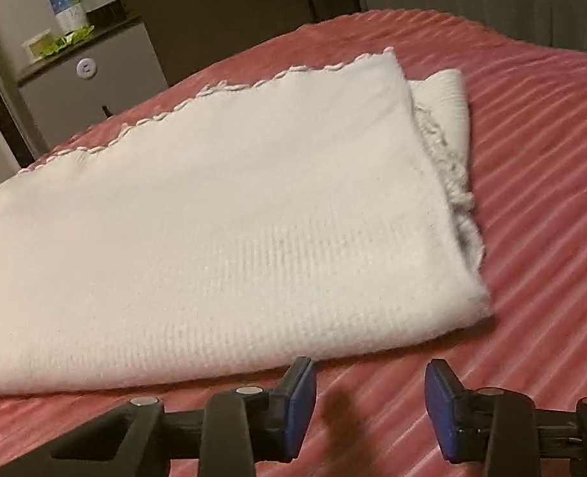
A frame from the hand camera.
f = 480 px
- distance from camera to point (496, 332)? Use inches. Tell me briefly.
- Point (496, 332) is at a depth of 6.3in.
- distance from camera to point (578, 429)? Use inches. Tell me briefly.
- Point (578, 429) is at a depth of 2.8in.
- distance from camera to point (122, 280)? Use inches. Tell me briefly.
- Point (122, 280) is at a depth of 9.4in.
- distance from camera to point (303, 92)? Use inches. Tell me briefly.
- Point (303, 92) is at a depth of 14.0in.
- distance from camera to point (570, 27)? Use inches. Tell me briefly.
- Point (570, 27) is at a depth of 36.4in.
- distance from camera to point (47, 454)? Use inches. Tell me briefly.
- Point (47, 454) is at a depth of 2.7in.
